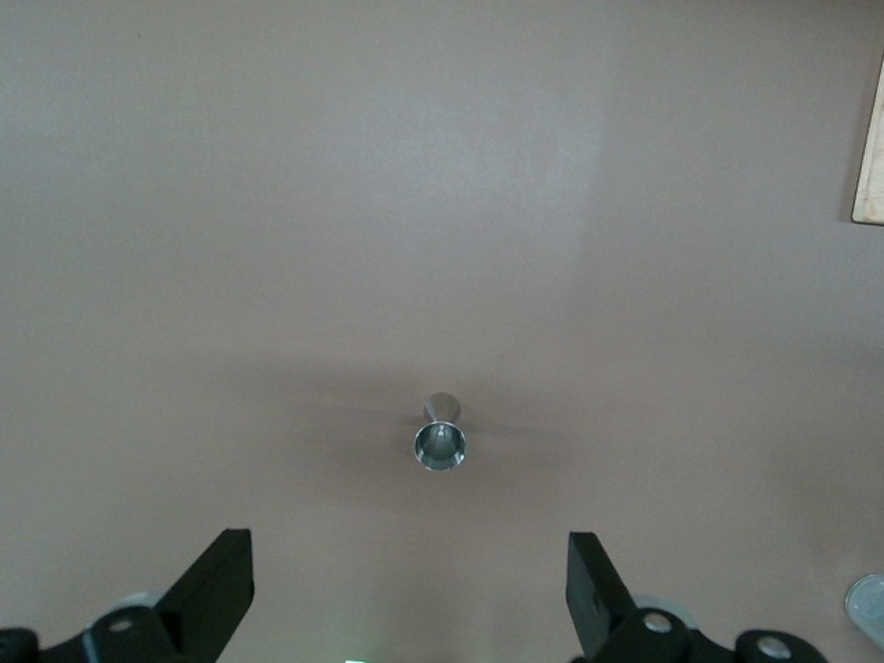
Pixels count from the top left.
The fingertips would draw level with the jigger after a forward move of 15.7 inches.
